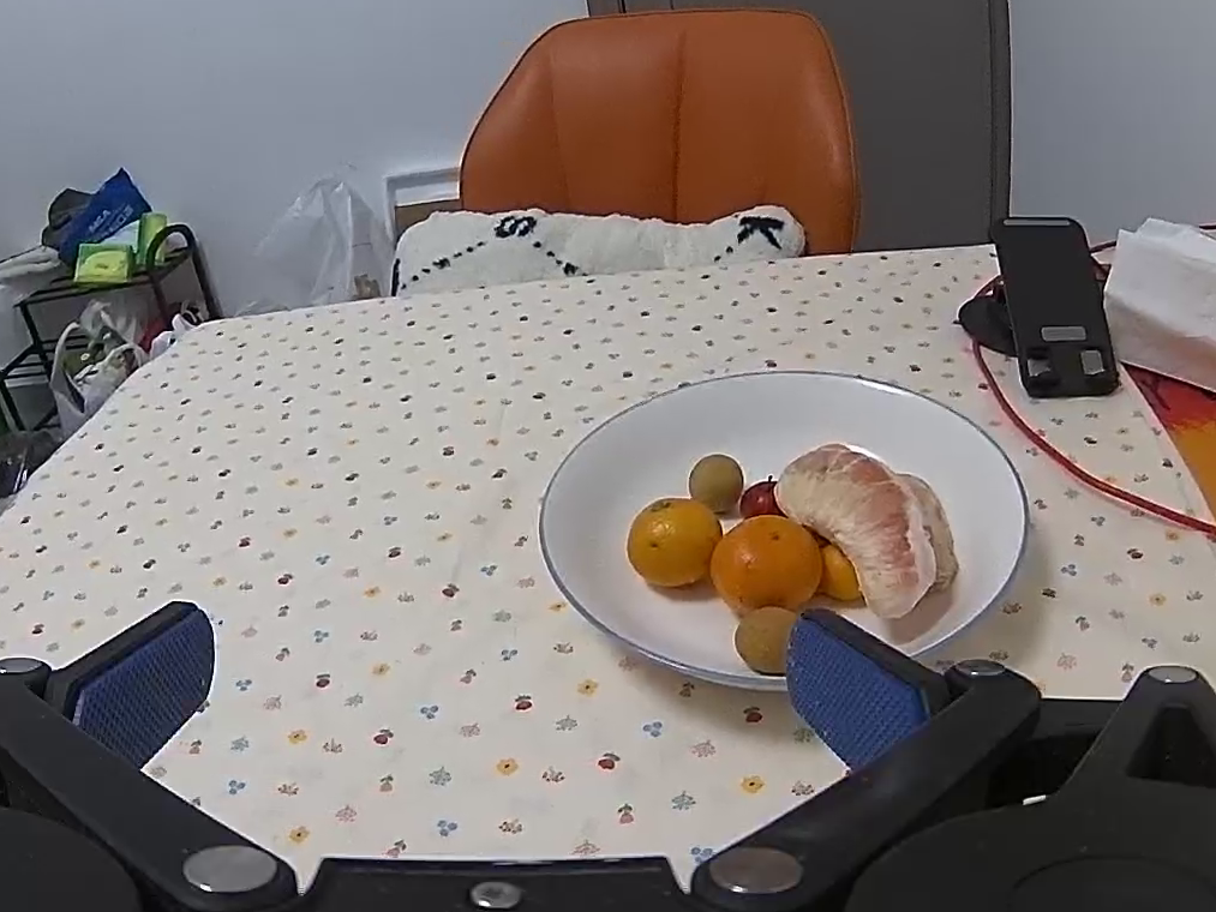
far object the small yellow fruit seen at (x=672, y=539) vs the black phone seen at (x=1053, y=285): The black phone
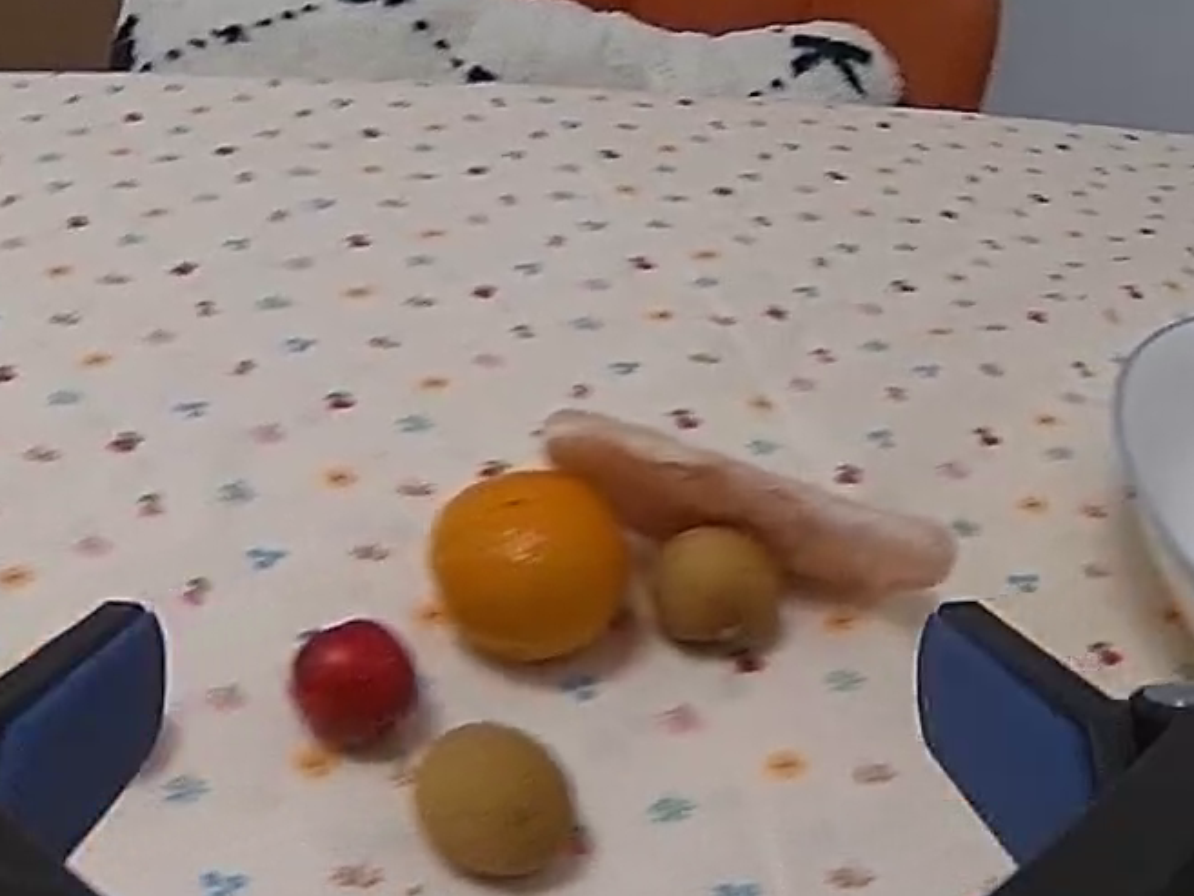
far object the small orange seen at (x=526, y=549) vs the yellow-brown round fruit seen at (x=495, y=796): The small orange
